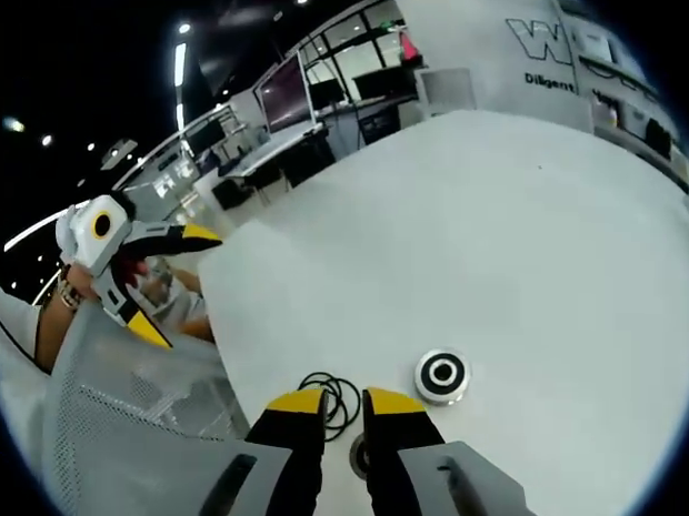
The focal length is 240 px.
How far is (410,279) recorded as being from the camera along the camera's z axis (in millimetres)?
235

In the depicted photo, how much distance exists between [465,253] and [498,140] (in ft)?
1.50

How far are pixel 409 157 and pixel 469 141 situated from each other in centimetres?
18.1

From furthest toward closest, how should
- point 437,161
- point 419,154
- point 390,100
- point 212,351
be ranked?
point 390,100 > point 419,154 > point 437,161 > point 212,351

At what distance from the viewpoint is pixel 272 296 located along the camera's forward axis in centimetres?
28.8

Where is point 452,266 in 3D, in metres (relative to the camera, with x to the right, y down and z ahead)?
(0.113, 0.008, 0.227)

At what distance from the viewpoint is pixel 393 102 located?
1843mm

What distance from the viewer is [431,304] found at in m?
0.20

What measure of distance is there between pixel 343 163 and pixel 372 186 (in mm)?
221

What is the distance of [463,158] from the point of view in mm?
415

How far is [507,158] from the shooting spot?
37.0 centimetres

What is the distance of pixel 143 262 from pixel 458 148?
0.63 m

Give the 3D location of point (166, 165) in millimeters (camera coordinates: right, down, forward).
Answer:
(-3907, -2116, 3781)

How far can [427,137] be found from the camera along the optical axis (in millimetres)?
588

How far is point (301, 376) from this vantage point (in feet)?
0.63

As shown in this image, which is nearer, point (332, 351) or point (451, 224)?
point (332, 351)

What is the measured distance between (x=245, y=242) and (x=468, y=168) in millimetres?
460

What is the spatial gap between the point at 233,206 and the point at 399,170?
3548 millimetres

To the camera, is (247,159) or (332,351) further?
(247,159)

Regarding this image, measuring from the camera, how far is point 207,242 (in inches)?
8.89

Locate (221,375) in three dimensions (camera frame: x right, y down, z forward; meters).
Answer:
(-0.149, 0.139, 0.229)

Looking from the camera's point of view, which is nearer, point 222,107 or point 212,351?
point 212,351

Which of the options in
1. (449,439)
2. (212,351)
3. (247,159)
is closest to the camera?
(449,439)
